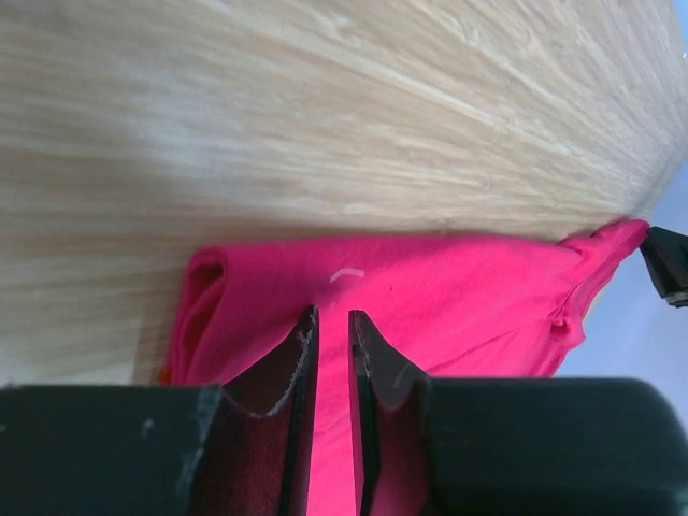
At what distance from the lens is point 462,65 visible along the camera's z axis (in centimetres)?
15.4

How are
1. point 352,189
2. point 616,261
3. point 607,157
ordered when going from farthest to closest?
point 616,261 > point 607,157 > point 352,189

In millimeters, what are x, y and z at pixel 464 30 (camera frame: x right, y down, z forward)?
(42, -80, 146)

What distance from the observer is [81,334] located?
103mm

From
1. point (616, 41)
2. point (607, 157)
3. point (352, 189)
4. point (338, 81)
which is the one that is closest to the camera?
point (338, 81)

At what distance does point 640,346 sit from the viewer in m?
0.71

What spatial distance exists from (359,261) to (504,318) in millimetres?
206

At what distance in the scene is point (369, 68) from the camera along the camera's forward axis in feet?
0.41

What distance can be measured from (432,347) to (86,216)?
0.655 feet

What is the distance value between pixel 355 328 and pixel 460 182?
0.10 metres

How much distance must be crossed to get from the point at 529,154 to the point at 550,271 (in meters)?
0.14

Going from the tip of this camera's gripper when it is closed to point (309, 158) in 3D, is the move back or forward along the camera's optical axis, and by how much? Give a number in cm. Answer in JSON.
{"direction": "back", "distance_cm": 2.4}

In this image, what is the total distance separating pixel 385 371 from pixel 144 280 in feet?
0.21

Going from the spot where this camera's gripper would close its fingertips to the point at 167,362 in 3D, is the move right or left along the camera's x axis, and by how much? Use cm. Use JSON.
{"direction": "left", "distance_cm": 4.9}

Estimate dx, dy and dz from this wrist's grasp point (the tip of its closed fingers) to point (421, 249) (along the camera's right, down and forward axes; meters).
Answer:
(0.038, -0.023, 0.039)

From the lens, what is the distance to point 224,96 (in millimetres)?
99

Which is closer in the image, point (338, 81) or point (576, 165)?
point (338, 81)

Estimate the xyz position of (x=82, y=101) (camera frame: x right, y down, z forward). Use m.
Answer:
(-0.050, -0.030, 0.080)

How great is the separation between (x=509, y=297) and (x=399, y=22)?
0.718 ft

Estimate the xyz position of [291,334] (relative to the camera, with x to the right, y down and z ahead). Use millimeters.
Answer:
(-14, 20, 115)

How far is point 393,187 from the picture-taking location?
16.1 centimetres

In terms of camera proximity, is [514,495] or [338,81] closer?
[514,495]

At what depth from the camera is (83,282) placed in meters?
0.10

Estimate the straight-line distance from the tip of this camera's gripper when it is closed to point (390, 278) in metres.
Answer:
0.04

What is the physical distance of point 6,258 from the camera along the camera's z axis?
0.276ft

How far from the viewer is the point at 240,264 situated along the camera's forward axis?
4.66 inches

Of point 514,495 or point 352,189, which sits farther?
point 352,189
